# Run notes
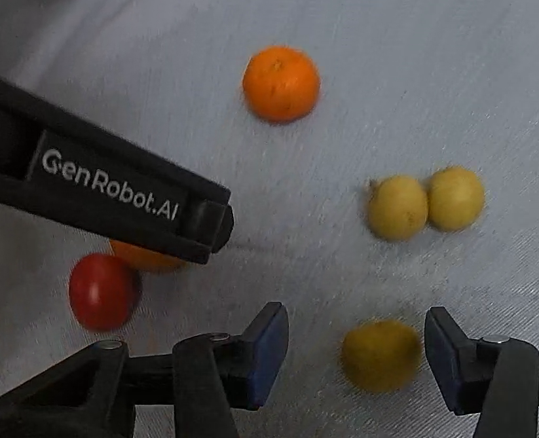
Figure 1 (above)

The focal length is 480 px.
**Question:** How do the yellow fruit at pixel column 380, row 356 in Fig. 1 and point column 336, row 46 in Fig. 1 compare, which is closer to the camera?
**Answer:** yellow fruit at pixel column 380, row 356 in Fig. 1

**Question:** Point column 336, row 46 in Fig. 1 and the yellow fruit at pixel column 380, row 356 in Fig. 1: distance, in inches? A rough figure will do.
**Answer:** 7

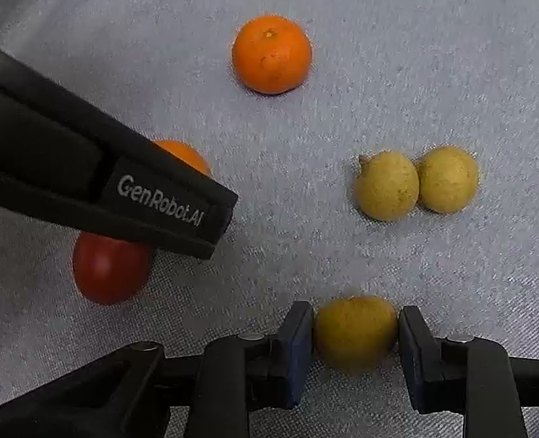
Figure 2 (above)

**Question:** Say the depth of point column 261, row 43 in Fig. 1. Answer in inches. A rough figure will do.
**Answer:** 11

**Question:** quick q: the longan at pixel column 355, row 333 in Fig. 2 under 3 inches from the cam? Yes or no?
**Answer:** No

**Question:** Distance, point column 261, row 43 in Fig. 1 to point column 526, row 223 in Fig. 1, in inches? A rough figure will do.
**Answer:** 7

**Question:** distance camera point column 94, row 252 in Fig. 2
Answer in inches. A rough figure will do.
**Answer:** 7

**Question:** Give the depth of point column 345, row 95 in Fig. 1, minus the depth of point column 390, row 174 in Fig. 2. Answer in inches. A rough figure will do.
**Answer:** 3

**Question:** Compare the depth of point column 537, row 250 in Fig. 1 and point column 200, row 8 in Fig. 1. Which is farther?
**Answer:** point column 200, row 8 in Fig. 1

